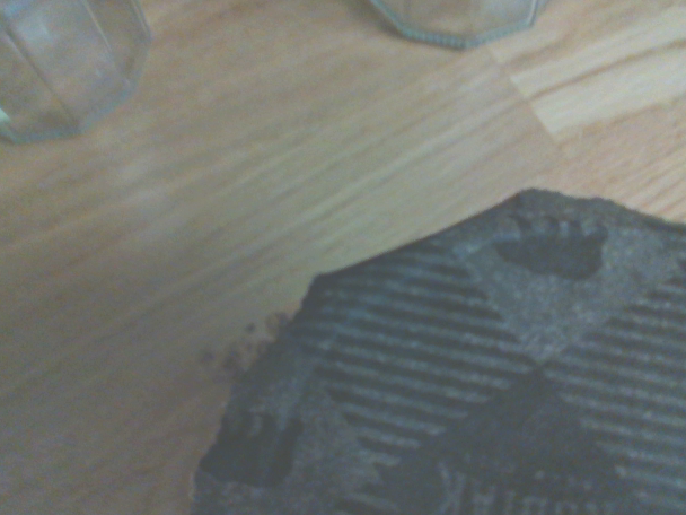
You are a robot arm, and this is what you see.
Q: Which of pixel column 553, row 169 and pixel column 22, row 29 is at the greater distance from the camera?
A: pixel column 553, row 169
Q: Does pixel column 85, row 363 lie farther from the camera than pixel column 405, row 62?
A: no
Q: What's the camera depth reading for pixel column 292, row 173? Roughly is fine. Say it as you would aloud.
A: twenty-two centimetres
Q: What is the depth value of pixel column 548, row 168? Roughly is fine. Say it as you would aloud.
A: twenty-two centimetres
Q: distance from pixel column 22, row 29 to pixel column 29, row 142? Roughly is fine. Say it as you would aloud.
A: five centimetres
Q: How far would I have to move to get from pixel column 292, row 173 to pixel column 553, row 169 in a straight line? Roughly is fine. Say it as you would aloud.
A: eight centimetres
